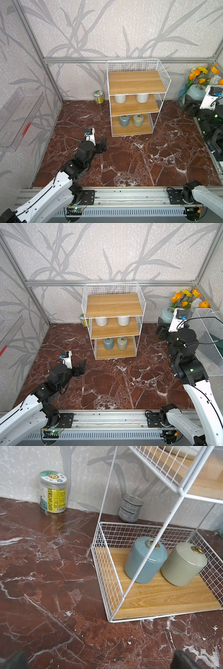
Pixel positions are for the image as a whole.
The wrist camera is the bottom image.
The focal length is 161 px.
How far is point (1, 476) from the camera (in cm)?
48.0
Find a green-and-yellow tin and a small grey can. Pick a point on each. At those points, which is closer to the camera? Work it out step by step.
Green-and-yellow tin: at (51, 491), depth: about 45.4 cm
Small grey can: at (130, 508), depth: about 53.9 cm
Compare the depths: 45.4 < 53.9
Answer: green-and-yellow tin
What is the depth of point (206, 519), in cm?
70.5
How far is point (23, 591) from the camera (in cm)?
31.1
